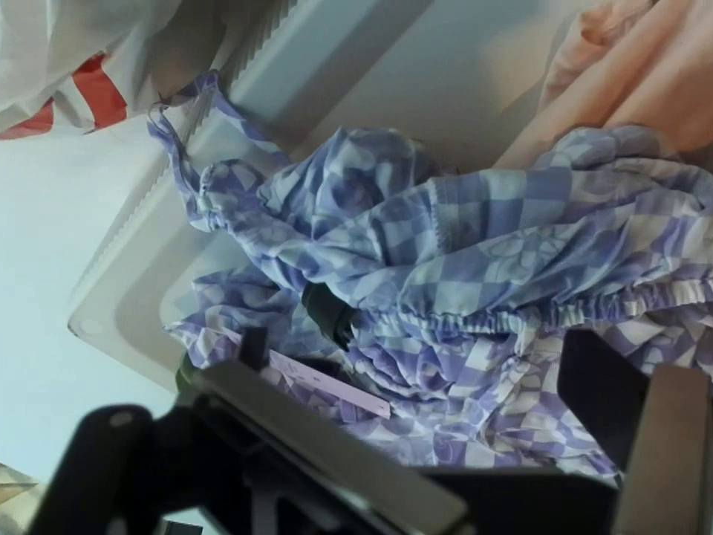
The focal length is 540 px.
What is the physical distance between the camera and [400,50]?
0.253 meters

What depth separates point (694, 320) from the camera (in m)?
0.234

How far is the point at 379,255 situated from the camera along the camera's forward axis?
8.03 inches

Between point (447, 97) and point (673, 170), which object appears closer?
point (673, 170)

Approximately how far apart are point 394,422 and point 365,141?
0.154 meters

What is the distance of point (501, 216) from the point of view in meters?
0.201

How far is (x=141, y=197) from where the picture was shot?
0.303m

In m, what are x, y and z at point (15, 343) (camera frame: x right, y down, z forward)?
(-0.366, 0.082, 0.559)

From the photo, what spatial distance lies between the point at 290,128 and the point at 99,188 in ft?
0.846

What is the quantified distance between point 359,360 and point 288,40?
14.8 cm

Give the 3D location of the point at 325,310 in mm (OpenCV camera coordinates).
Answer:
(-13, 18, 224)

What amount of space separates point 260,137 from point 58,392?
0.499m

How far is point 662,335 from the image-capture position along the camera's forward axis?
23.4 centimetres

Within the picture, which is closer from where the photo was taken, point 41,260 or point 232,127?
point 232,127

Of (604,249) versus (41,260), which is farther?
(41,260)

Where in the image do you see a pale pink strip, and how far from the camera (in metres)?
(334, 387), 0.284 metres

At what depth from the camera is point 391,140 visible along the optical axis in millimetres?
207

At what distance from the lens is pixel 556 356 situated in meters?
0.229
